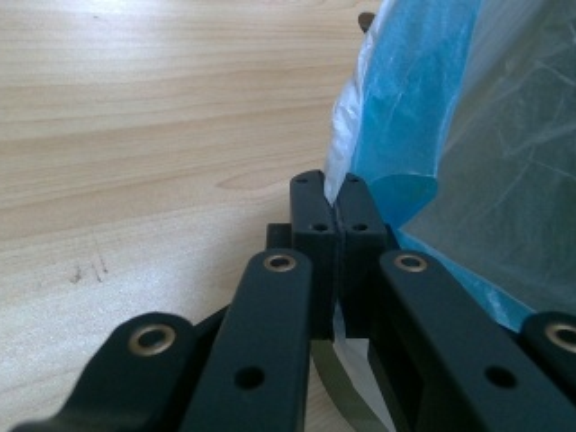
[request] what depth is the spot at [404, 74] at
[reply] 4.7 inches.
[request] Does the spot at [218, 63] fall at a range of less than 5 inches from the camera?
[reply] No.
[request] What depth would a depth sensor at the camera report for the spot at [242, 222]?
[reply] 8.7 inches.
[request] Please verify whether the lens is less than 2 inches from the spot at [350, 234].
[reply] No.
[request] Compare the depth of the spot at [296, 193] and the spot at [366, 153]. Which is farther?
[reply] The spot at [366, 153].
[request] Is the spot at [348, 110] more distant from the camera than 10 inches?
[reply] No.
